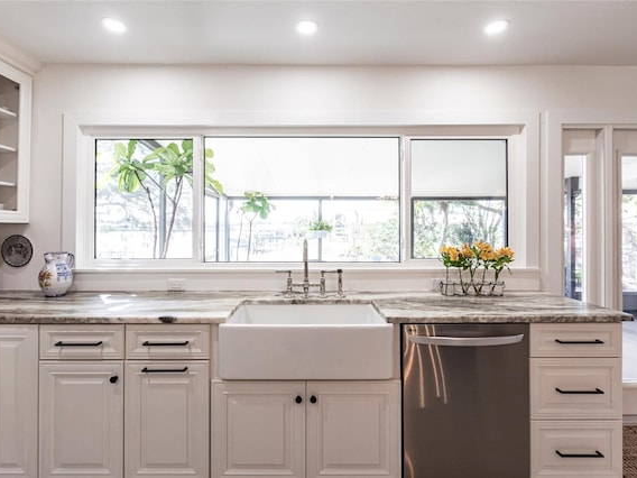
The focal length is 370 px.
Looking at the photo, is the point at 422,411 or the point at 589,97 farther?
the point at 589,97

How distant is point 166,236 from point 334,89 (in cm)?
149

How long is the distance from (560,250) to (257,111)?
216 cm

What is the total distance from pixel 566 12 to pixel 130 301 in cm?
276

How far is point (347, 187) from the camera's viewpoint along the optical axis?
258cm

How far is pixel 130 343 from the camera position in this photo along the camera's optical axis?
170cm

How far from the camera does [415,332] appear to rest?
5.68 ft

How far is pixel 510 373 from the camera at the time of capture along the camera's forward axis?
1748 millimetres

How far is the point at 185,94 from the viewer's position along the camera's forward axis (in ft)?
7.82

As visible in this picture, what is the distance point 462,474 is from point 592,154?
2.15 meters

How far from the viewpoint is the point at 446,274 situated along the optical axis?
2.35 metres

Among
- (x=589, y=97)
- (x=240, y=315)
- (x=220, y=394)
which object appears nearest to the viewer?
(x=220, y=394)

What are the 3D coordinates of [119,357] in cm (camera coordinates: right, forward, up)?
(-93, 170, -55)

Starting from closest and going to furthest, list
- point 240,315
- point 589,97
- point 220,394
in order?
point 220,394 < point 240,315 < point 589,97

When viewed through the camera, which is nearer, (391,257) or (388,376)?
(388,376)

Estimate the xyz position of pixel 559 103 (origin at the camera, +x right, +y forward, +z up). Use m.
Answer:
(1.56, 2.45, 0.88)

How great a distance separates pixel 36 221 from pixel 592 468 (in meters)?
3.39

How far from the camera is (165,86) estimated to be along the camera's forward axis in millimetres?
2377

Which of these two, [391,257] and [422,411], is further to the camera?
[391,257]

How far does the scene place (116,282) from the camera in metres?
2.37

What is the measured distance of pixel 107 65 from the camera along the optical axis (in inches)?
93.0

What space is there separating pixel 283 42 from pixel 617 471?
278 centimetres

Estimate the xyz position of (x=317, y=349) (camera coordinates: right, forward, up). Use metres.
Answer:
(0.00, 1.68, -0.50)
